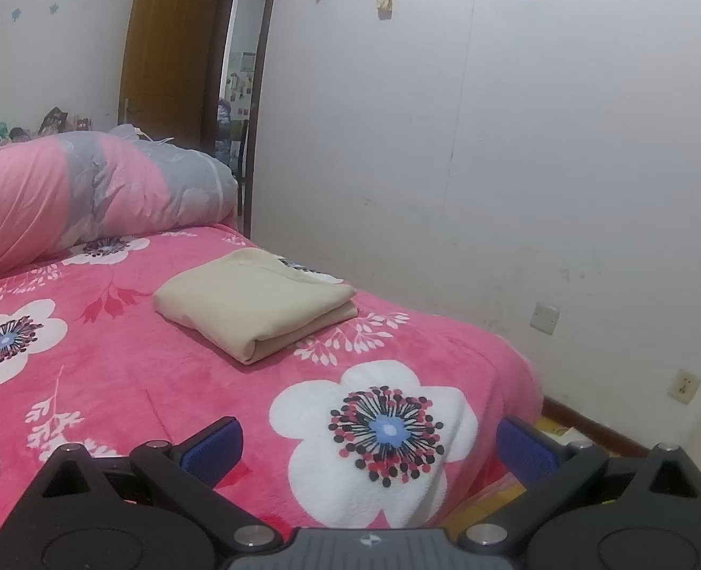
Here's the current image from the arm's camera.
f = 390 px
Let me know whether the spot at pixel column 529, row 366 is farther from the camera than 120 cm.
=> No
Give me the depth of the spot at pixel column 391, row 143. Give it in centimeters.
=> 146.1
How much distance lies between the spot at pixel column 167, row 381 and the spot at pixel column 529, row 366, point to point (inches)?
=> 20.1
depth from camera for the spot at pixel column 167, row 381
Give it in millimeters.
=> 428
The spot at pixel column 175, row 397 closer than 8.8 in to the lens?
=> No
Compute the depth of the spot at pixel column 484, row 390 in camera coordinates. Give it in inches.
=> 18.3
